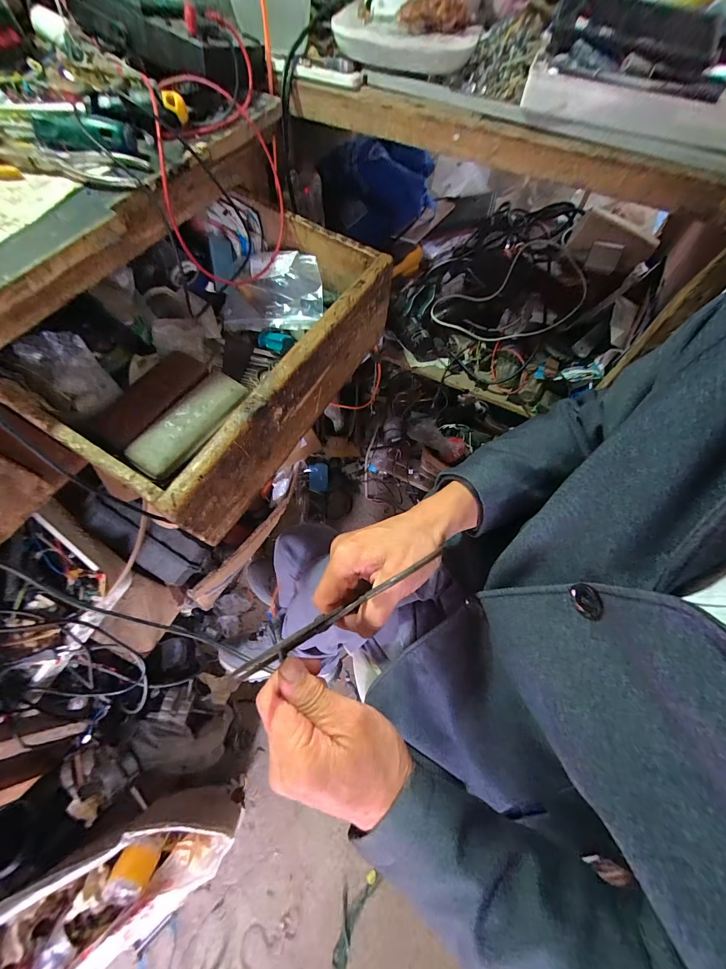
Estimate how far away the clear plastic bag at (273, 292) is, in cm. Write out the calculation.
Opposite edges: (225, 293), (323, 293)
Real span ≈ 13.4 cm
Span in the image = 323 - 225 = 98 px
Focal length ≈ 360 px
Distance = focal length * real span / span in the image = 360 * 13.4 / 98 = 49.2 cm
